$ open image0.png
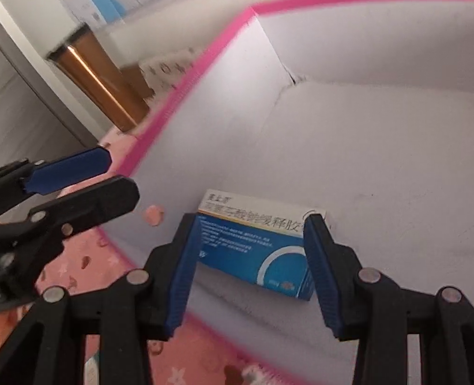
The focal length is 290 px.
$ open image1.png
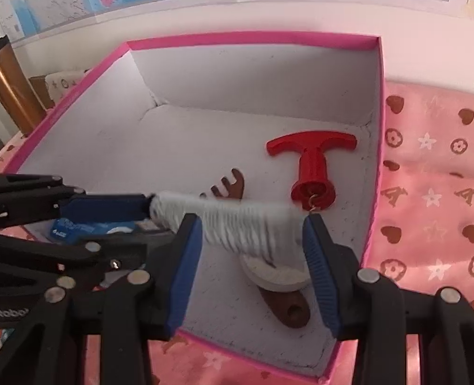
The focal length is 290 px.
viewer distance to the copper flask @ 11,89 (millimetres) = 376
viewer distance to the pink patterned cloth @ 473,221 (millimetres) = 191
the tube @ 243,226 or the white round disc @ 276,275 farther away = white round disc
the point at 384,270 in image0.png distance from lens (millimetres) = 165
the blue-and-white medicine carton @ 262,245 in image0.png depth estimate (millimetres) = 195
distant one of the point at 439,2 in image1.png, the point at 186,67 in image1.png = point at 186,67 in image1.png
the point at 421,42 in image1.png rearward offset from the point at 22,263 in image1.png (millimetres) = 107
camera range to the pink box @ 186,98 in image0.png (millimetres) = 217
